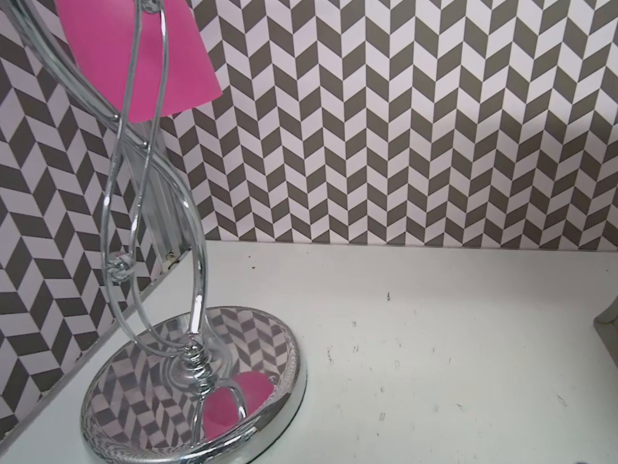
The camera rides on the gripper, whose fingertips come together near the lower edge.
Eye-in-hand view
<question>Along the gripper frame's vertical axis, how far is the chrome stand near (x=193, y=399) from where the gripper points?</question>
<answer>12.9 cm down.</answer>
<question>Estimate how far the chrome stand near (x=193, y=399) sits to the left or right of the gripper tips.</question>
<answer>11.5 cm left.</answer>
